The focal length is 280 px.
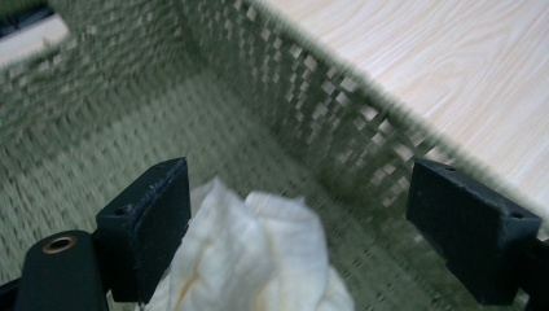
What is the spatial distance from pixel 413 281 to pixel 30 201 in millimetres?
306

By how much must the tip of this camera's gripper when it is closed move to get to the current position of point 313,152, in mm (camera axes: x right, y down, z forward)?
(20, -10, 96)

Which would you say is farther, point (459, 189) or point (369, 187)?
point (369, 187)

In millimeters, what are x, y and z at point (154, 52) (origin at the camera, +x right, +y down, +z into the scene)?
(-120, -103, 280)

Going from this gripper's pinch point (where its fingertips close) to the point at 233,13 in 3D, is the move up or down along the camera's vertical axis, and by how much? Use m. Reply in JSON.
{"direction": "up", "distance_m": 0.103}

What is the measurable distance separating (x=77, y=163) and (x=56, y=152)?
2.5cm

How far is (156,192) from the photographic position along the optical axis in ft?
0.244

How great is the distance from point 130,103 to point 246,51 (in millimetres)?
140

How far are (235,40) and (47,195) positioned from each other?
20.0 centimetres

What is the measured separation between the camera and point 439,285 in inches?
7.32

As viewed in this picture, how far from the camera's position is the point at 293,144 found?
23.1cm

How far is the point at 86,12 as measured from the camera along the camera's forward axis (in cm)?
21.7

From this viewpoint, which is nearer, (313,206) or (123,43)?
(313,206)

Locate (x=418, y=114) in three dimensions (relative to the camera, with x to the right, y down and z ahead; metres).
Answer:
(0.136, -0.039, 0.263)

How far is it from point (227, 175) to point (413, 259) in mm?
152

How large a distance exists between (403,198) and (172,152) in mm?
188

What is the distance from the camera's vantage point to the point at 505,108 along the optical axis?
0.266 meters

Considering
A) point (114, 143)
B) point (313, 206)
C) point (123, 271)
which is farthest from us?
point (114, 143)

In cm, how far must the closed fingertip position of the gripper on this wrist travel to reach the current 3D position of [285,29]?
8.7

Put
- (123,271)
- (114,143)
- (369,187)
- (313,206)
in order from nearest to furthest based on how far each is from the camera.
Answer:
(123,271) < (369,187) < (313,206) < (114,143)

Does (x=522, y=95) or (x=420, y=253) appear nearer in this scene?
(x=420, y=253)

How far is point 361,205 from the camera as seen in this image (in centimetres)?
19.9

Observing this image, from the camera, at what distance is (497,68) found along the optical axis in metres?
0.287

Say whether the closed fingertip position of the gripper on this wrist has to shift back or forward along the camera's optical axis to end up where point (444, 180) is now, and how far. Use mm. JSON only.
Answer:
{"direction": "back", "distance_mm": 34}

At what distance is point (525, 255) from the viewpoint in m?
0.064

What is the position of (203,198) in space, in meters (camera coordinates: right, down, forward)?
(-0.055, 0.034, 0.218)

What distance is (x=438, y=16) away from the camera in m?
0.323
